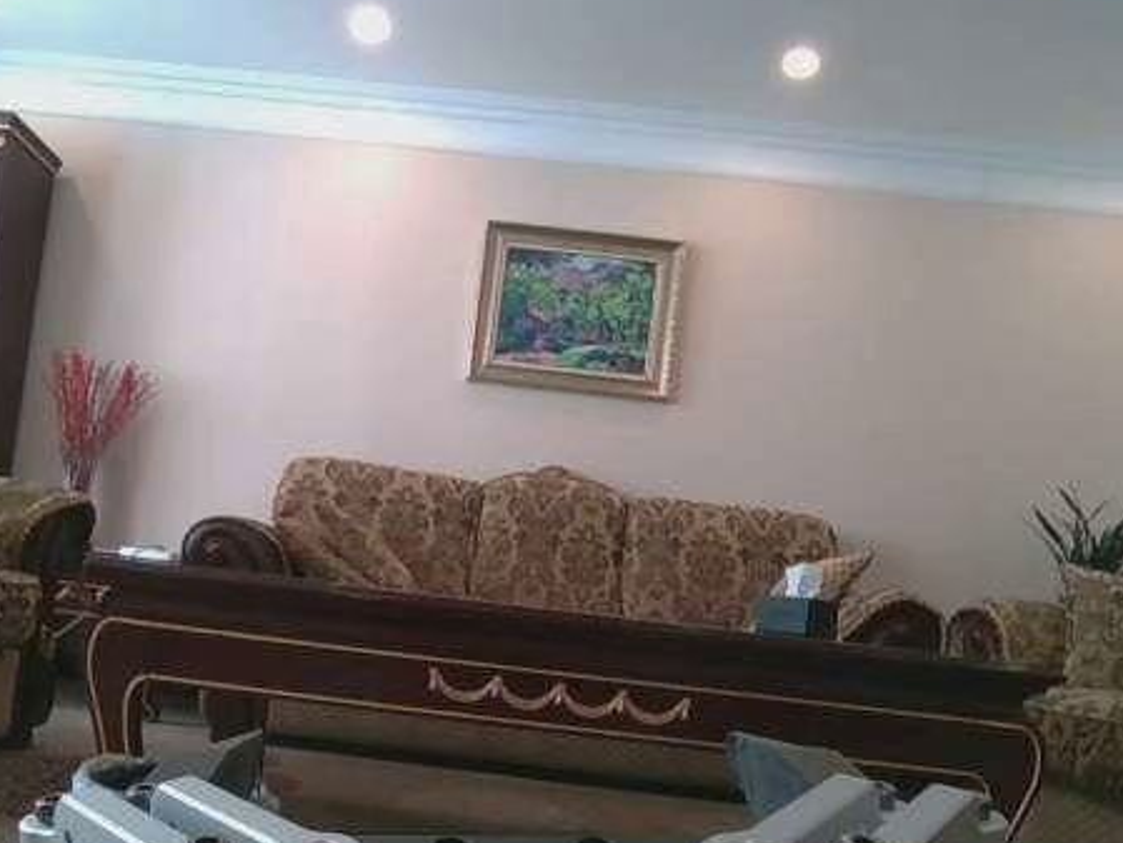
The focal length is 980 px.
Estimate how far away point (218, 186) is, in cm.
396.6
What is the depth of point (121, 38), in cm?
382.7
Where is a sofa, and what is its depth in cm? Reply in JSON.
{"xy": [541, 546], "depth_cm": 350.3}
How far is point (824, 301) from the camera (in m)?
3.838
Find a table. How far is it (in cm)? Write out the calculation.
Position in the image: (541, 661)
Endpoints: (89, 651), (1038, 765)
Apparent size = √((1038 - 89)² + (765 - 651)²) = 956 px
Physical size ≈ 164.0 cm
Distance from the camera = focal length · physical size / apparent size = 980 · 164.0 / 956 = 168.1 cm
